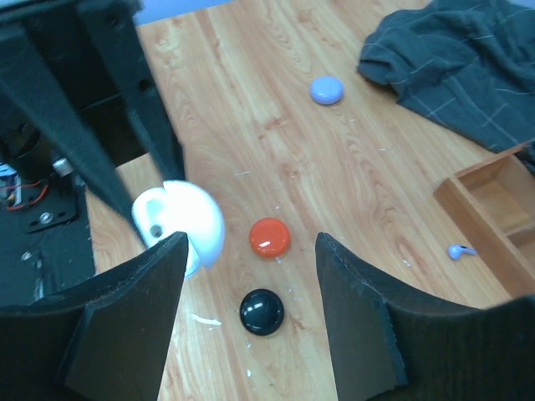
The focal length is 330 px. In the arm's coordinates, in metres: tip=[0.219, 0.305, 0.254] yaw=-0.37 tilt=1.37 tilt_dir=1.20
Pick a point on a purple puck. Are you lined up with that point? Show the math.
Purple puck: pixel (327, 90)
Going straight down, the gripper lands at: (260, 318)
Error right in the image ≈ 0.097 m
Error up in the image ≈ 0.324 m
Image right, in the arm's axes = (cos(yaw), sin(yaw)) = (cos(-0.37), sin(-0.37)) = (0.932, -0.362)
Image up, in the arm's axes = (-sin(yaw), cos(yaw)) = (0.362, 0.932)
Move = error right × image right + error up × image up = 0.097 × (0.932, -0.362) + 0.324 × (0.362, 0.932) = (0.208, 0.267) m
New position = tip + move = (0.219, 0.305) + (0.208, 0.267) = (0.427, 0.572) m
Length of the move = √(0.208² + 0.267²) = 0.338 m
Lined up (within 0.02 m)? 0.338 ≥ 0.02, so no
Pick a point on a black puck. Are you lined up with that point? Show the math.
Black puck: pixel (262, 312)
Going straight down, the gripper lands at: (260, 318)
Error right in the image ≈ 0.002 m
Error up in the image ≈ 0.006 m
Image right, in the arm's axes = (cos(yaw), sin(yaw)) = (cos(-0.37), sin(-0.37)) = (0.932, -0.362)
Image up, in the arm's axes = (-sin(yaw), cos(yaw)) = (0.362, 0.932)
Move = error right × image right + error up × image up = 0.002 × (0.932, -0.362) + 0.006 × (0.362, 0.932) = (0.004, 0.005) m
New position = tip + move = (0.219, 0.305) + (0.004, 0.005) = (0.223, 0.310) m
Length of the move = √(0.004² + 0.005²) = 0.006 m
Lined up (within 0.02 m)? 0.006 < 0.02, so yes
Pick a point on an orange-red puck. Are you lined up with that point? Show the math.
Orange-red puck: pixel (270, 238)
Going straight down, the gripper lands at: (260, 318)
Error right in the image ≈ 0.011 m
Error up in the image ≈ 0.089 m
Image right, in the arm's axes = (cos(yaw), sin(yaw)) = (cos(-0.37), sin(-0.37)) = (0.932, -0.362)
Image up, in the arm's axes = (-sin(yaw), cos(yaw)) = (0.362, 0.932)
Move = error right × image right + error up × image up = 0.011 × (0.932, -0.362) + 0.089 × (0.362, 0.932) = (0.042, 0.079) m
New position = tip + move = (0.219, 0.305) + (0.042, 0.079) = (0.261, 0.384) m
Length of the move = √(0.042² + 0.079²) = 0.089 m
Lined up (within 0.02 m)? 0.089 ≥ 0.02, so no
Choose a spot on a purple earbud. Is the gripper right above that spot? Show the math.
Purple earbud: pixel (459, 250)
Going straight down, the gripper lands at: (260, 318)
Error right in the image ≈ 0.233 m
Error up in the image ≈ 0.075 m
Image right, in the arm's axes = (cos(yaw), sin(yaw)) = (cos(-0.37), sin(-0.37)) = (0.932, -0.362)
Image up, in the arm's axes = (-sin(yaw), cos(yaw)) = (0.362, 0.932)
Move = error right × image right + error up × image up = 0.233 × (0.932, -0.362) + 0.075 × (0.362, 0.932) = (0.244, -0.014) m
New position = tip + move = (0.219, 0.305) + (0.244, -0.014) = (0.463, 0.291) m
Length of the move = √(0.244² + (-0.014)²) = 0.244 m
Lined up (within 0.02 m)? 0.244 ≥ 0.02, so no
